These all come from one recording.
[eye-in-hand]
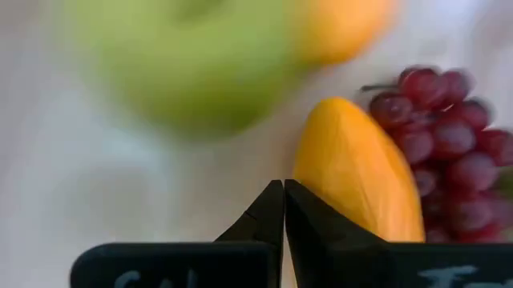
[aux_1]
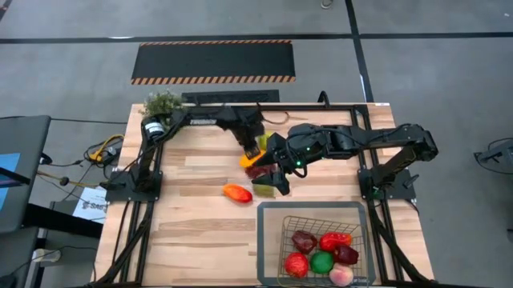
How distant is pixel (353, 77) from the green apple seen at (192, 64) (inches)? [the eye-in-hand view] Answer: roughly 3.5 inches
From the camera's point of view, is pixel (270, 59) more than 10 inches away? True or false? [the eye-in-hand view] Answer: false
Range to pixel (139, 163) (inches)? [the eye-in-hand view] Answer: roughly 4.6 inches
